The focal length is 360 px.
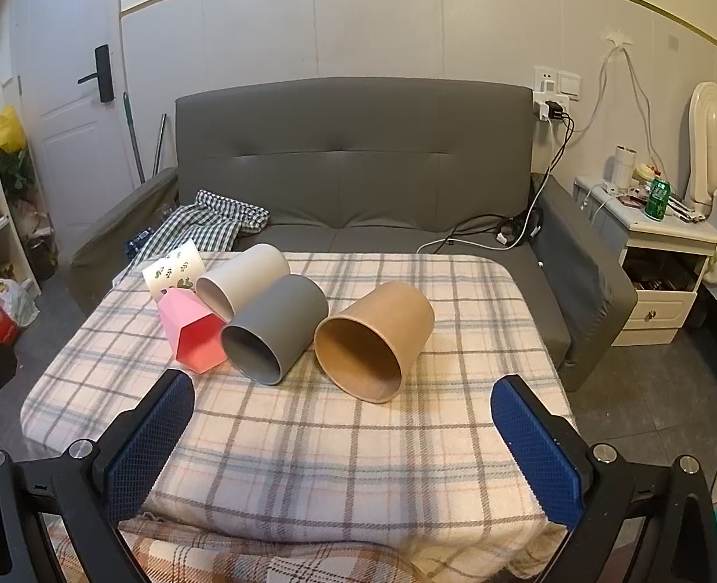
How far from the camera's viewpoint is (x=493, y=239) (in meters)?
0.972

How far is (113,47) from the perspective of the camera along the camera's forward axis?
913 millimetres

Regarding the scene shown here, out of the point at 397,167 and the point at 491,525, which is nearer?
the point at 491,525

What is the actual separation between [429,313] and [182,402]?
0.871 ft

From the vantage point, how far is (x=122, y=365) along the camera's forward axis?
334 mm

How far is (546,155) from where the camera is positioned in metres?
0.993

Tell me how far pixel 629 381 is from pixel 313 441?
1101 mm

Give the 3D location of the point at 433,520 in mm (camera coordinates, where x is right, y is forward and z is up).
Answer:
(55, 213, -163)

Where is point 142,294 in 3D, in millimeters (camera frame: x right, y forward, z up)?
(-311, 448, -8)

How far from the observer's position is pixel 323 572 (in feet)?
0.537

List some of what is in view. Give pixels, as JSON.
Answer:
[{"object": "plaid blanket", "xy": [258, 578]}, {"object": "bedside table", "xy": [652, 253]}]

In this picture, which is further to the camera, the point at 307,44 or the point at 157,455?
the point at 307,44

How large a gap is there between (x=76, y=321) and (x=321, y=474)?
58.27 inches

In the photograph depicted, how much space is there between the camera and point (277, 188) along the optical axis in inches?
41.41

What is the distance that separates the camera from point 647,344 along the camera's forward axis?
3.237 ft

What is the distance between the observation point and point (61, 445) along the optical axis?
23.3cm

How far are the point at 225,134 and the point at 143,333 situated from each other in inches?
33.31
